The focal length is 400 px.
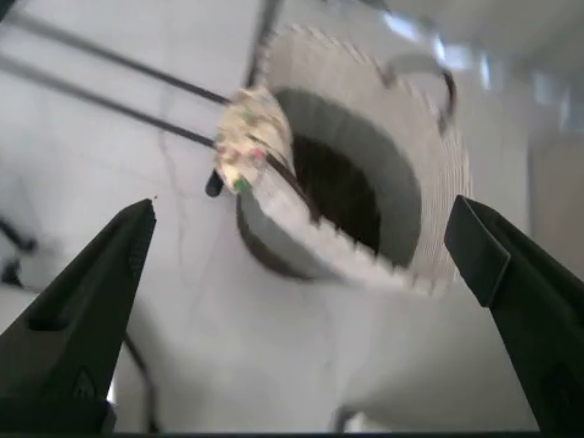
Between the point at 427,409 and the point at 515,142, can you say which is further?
the point at 515,142

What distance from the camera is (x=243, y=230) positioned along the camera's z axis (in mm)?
982

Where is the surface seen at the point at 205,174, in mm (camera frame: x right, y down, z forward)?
(-236, -120, 1061)

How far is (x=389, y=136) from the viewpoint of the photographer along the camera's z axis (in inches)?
33.28

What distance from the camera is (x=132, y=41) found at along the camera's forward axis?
1.117m

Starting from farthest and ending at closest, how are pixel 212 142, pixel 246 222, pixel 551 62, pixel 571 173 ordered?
1. pixel 551 62
2. pixel 571 173
3. pixel 212 142
4. pixel 246 222

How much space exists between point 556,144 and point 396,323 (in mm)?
835

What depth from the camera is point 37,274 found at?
34.24 inches

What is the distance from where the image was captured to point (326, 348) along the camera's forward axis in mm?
1013

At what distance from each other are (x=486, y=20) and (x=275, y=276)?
1.078m

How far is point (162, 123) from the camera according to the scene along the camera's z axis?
1.067m

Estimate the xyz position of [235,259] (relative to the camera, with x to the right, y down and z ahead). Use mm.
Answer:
(-147, 105, 1014)

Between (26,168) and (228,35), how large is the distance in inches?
27.46

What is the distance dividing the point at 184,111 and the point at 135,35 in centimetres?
27.9

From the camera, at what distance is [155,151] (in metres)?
1.040

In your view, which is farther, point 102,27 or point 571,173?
point 571,173

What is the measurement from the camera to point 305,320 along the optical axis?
101.9 cm

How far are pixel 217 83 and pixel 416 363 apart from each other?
3.167ft

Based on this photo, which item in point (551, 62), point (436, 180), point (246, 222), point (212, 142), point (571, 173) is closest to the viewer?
point (436, 180)

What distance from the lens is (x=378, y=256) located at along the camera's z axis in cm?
92.4

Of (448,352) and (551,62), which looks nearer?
(448,352)

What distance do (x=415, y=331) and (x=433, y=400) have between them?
17.9cm

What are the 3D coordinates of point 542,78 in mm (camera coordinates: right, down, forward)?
(923, -520, 1496)
